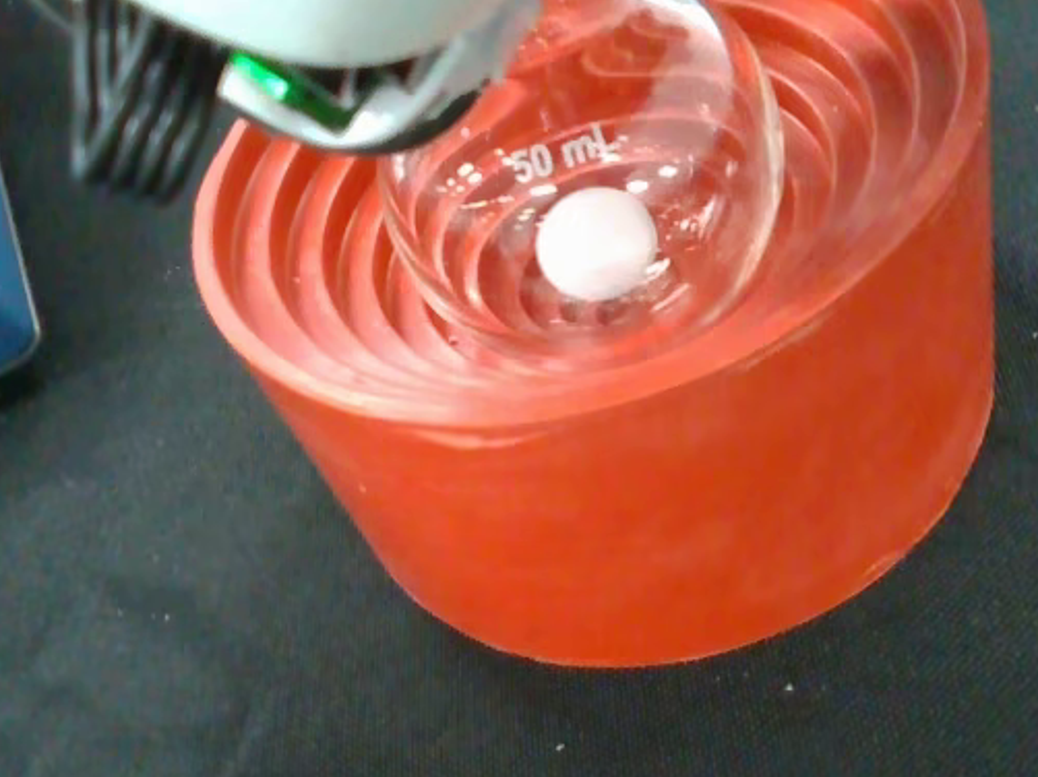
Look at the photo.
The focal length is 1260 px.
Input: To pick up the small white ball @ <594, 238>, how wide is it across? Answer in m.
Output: approx. 0.014 metres
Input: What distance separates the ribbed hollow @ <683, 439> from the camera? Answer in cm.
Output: approx. 12.3 centimetres
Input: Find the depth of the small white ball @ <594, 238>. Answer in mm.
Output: approx. 142 millimetres
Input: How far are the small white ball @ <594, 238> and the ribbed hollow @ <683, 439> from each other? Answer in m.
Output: approx. 0.030 metres
